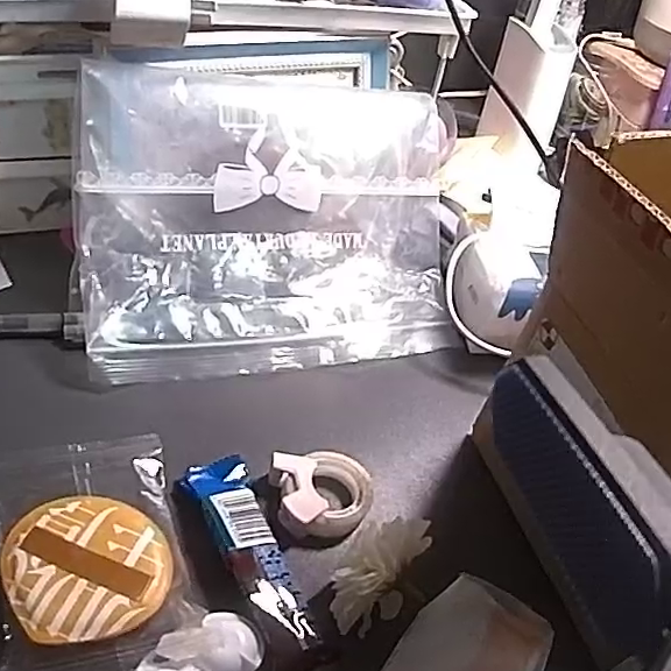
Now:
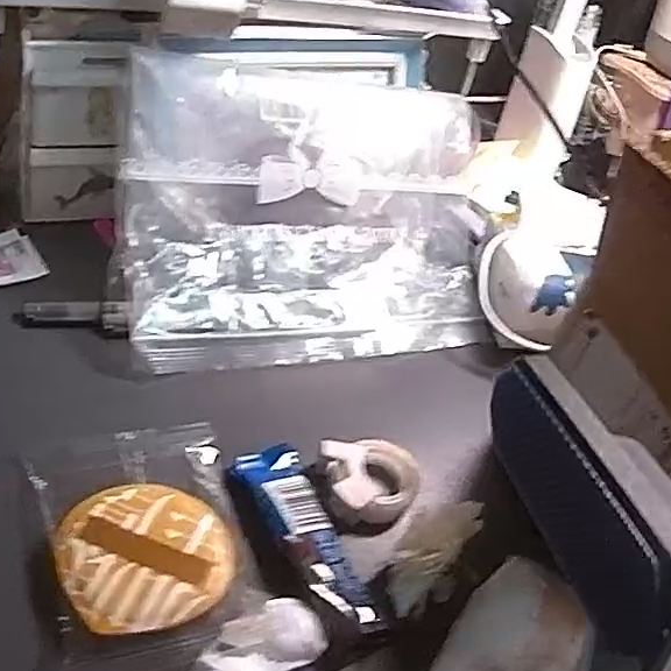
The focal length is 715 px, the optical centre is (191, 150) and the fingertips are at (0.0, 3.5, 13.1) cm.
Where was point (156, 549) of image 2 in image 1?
[96, 561]
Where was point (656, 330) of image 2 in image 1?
[610, 343]
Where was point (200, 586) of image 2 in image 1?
[137, 599]
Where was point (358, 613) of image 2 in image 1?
[297, 629]
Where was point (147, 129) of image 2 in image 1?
[100, 141]
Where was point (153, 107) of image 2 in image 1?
[105, 119]
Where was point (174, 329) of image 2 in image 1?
[129, 340]
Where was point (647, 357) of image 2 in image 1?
[601, 371]
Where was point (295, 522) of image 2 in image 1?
[239, 536]
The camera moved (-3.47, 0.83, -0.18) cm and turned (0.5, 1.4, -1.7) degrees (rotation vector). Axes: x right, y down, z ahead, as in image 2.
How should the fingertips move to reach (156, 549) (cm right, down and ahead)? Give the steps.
Same point in image 1: (96, 561)
Lens distortion: too large to triangulate
Depth by eye ≈ 24.7 cm
Right of the camera ≈ -1.4 cm
Down from the camera ≈ 15.5 cm
Offset = (right, down, depth) − fingertips = (-1.4, 15.5, 24.7) − (0.0, 3.5, 13.1) = (-1.4, 12.0, 11.6) cm
Is that point where the fingertips would close? no
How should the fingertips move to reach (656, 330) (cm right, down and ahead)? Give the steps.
Same point in image 1: (610, 343)
Lens distortion: too large to triangulate
Depth by eye ≈ 23.4 cm
Right of the camera ≈ 18.5 cm
Down from the camera ≈ 7.2 cm
Offset = (right, down, depth) − fingertips = (18.5, 7.2, 23.4) − (0.0, 3.5, 13.1) = (18.5, 3.7, 10.3) cm
Is that point where the fingertips would close? no
